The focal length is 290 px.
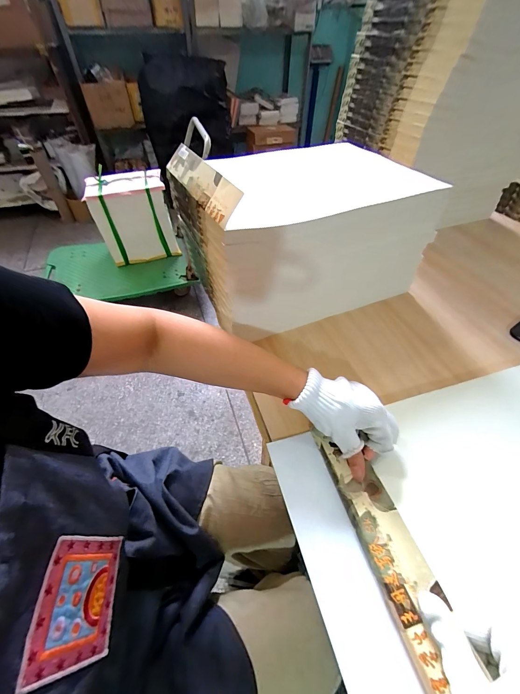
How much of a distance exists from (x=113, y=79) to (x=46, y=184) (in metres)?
0.860

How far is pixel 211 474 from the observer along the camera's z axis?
1.632 feet

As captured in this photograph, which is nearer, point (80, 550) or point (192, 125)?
point (80, 550)

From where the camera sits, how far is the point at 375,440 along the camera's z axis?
330 millimetres

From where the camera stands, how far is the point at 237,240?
13.51 inches

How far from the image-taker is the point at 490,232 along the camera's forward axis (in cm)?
71.8

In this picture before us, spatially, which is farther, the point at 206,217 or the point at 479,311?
the point at 479,311

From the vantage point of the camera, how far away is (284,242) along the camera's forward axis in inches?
14.73

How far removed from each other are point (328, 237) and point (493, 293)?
43.8 cm

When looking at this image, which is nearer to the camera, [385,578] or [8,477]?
[8,477]

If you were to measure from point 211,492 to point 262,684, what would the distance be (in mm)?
222

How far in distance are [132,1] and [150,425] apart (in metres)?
2.595

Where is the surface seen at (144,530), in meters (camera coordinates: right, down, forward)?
(-0.153, 0.241, 0.385)

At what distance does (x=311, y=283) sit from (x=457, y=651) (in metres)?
0.403

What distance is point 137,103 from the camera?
2026 mm

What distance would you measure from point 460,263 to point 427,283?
0.114 meters

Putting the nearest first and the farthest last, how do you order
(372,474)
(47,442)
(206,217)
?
(47,442) < (372,474) < (206,217)

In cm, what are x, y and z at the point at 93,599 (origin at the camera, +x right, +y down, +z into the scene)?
(-13.6, 20.6, 23.8)

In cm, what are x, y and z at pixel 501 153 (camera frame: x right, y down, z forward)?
(50.7, -40.6, 61.5)

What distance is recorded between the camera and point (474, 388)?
0.409 meters

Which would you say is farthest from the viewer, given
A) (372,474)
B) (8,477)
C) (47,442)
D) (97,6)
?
(97,6)

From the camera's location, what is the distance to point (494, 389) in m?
0.404

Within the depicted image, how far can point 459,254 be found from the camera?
65.9 centimetres
